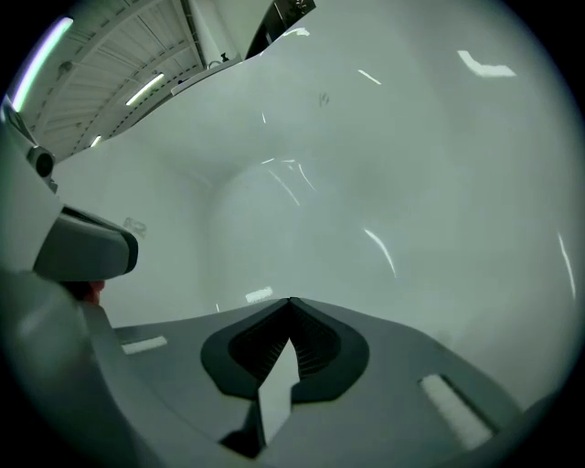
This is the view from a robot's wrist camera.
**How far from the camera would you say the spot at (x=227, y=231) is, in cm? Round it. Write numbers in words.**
Forty-three centimetres

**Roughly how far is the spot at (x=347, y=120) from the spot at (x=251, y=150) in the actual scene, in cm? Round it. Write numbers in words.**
Fifty-five centimetres

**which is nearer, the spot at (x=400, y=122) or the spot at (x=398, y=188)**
The spot at (x=400, y=122)

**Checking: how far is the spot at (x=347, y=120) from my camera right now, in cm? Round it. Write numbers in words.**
Twenty-one centimetres

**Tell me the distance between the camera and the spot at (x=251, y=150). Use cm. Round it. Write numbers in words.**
Sixty-two centimetres

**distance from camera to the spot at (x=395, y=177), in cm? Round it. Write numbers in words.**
Eighteen centimetres

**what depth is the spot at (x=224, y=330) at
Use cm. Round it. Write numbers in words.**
Six centimetres

